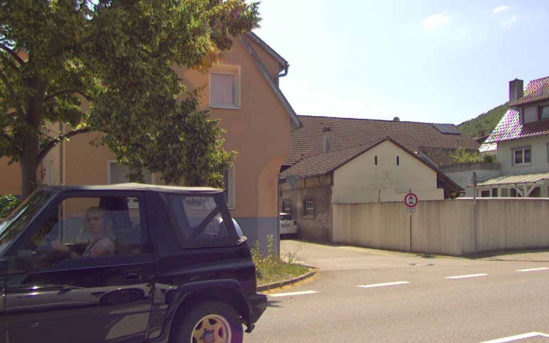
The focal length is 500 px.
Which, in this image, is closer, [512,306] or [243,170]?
[512,306]

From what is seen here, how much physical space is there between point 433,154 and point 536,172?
34.6 ft

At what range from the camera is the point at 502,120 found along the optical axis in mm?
40107

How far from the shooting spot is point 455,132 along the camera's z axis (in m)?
49.5

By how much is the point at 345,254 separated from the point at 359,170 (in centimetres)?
1003

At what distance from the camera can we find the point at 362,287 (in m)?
9.62

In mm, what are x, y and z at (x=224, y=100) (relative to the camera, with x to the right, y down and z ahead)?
(-1784, -2376, 17422)

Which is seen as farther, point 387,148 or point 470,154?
point 470,154

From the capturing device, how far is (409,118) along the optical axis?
50.6m

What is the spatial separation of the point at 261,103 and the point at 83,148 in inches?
241

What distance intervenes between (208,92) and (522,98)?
95.0 ft

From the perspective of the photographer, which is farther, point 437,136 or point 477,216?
point 437,136

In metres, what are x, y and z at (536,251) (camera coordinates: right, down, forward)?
(9.20, 2.74, 18.20)

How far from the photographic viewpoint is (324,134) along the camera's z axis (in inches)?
1434

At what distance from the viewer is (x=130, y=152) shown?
10913 mm

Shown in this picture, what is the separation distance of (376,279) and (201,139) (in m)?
4.74

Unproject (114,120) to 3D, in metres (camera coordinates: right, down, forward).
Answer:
(-2.56, -0.78, 7.86)

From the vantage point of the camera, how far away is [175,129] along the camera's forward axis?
10.5 m

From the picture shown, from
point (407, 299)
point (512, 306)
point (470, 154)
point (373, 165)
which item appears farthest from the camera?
point (470, 154)

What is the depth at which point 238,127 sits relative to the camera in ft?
56.1

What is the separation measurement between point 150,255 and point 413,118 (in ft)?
160

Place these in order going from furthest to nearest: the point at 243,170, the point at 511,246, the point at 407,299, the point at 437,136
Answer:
the point at 437,136, the point at 511,246, the point at 243,170, the point at 407,299

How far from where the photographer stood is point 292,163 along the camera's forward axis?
3540 centimetres
